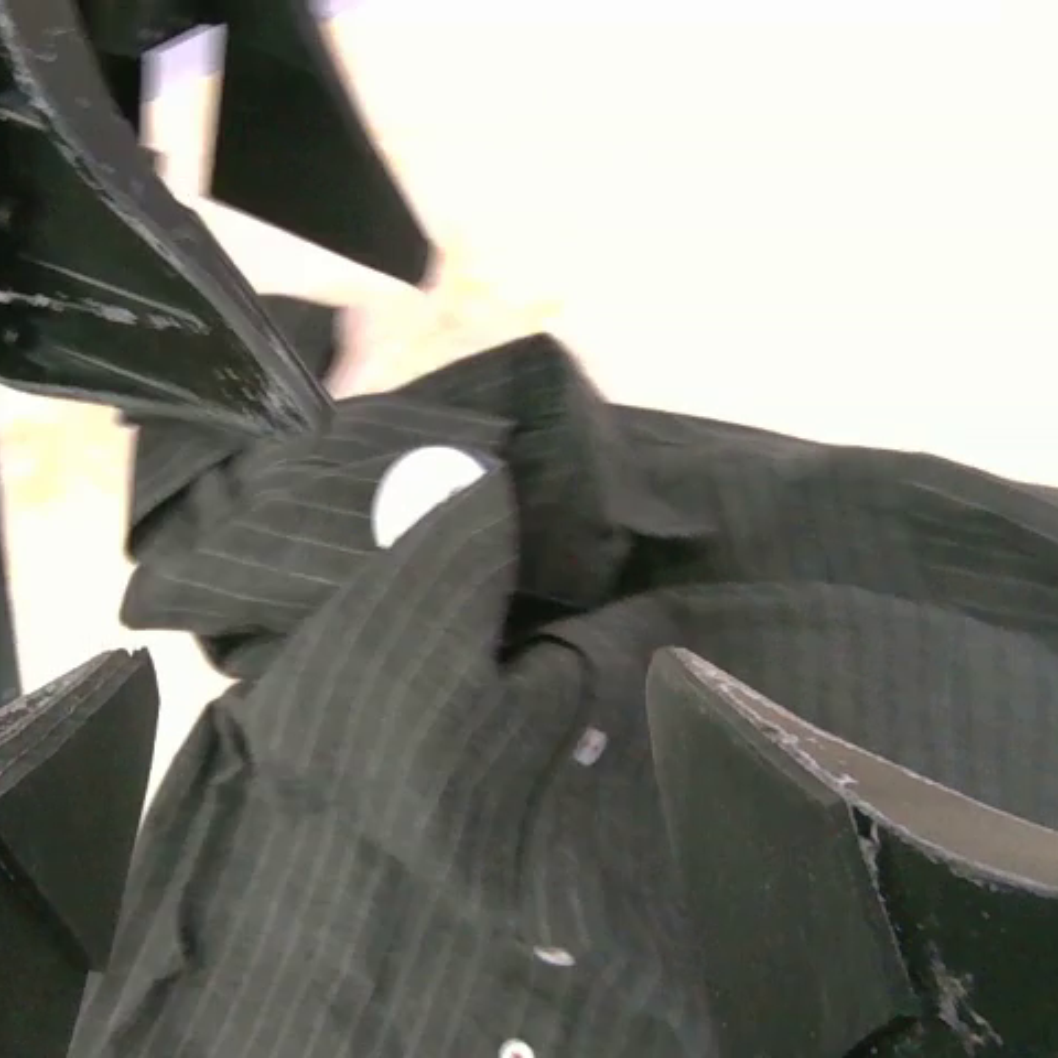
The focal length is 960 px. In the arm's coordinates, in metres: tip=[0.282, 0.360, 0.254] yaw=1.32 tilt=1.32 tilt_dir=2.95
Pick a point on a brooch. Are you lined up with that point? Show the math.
Brooch: pixel (428, 492)
Going straight down, the gripper lands at: (509, 818)
Gap right in the picture ≈ -0.016 m
Gap up in the picture ≈ 0.089 m
Picture right, in the arm's axes = (cos(yaw), sin(yaw)) = (cos(1.32), sin(1.32)) = (0.248, 0.969)
Picture up, in the arm's axes = (-sin(yaw), cos(yaw)) = (-0.969, 0.248)
Move = gap right · picture right + gap up · picture up = -0.016 · (0.248, 0.969) + 0.089 · (-0.969, 0.248) = (-0.090, 0.007) m
New position = tip + move = (0.282, 0.360) + (-0.090, 0.007) = (0.192, 0.367) m
Distance to move = √((-0.090)² + 0.007²) = 0.090 m
Lined up (within 0.02 m)? 0.090 ≥ 0.02, so no
